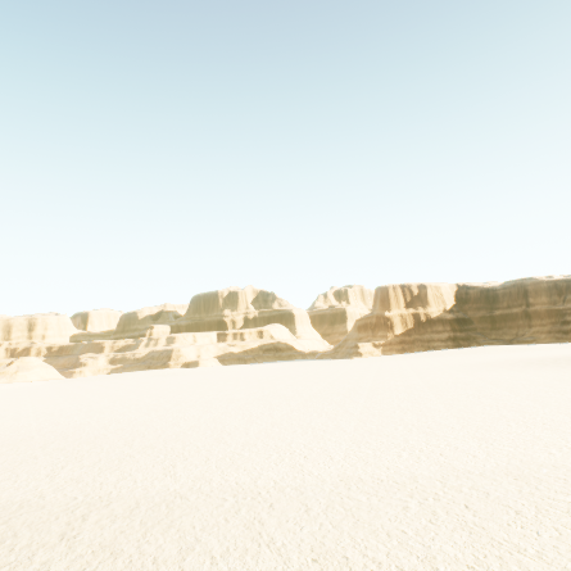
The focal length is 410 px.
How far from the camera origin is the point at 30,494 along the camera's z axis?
1075 centimetres

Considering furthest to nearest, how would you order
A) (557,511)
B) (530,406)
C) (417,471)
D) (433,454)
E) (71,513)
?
(530,406) > (433,454) > (417,471) > (71,513) > (557,511)

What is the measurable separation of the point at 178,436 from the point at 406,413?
9.42 meters

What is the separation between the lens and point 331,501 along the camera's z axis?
28.9ft

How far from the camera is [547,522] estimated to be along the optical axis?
7.14 meters

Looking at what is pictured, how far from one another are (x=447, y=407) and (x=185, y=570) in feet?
50.4

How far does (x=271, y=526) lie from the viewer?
779 centimetres

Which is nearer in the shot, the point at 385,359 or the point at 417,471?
the point at 417,471

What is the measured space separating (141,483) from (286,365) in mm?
70241

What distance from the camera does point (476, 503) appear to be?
8132 mm

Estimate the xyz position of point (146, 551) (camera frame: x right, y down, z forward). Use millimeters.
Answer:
(-2256, 4282, 7209)

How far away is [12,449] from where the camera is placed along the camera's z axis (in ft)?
55.0

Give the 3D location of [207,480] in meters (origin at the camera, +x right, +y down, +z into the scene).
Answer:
(-1.95, 4.80, 10.83)

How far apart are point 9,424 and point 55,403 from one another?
1184cm

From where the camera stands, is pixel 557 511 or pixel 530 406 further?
pixel 530 406

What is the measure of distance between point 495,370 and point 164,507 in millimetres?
34385

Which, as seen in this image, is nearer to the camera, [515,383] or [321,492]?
[321,492]

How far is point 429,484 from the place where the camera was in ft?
30.7

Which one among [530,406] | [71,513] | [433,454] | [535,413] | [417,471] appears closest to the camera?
[71,513]

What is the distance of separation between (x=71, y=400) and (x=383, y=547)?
1458 inches

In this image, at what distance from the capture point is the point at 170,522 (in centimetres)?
831

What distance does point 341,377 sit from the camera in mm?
40675

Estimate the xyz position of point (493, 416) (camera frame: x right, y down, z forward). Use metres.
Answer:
(7.88, 4.90, 16.27)
